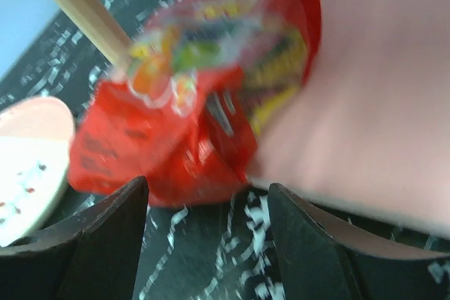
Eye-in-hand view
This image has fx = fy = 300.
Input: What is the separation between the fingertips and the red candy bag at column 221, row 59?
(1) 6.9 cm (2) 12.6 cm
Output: 1
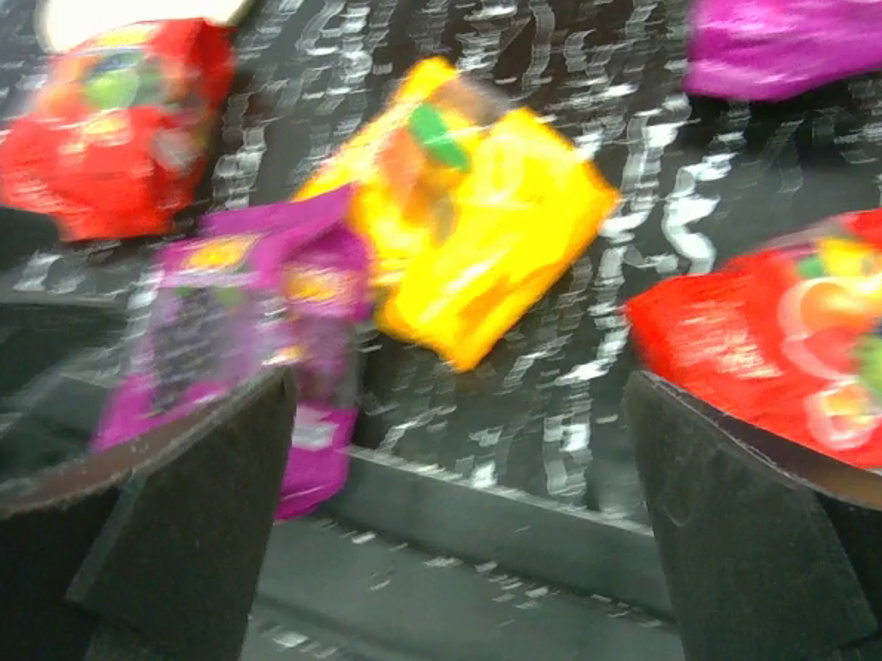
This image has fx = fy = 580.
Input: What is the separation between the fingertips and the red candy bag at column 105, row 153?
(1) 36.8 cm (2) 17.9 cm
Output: 1
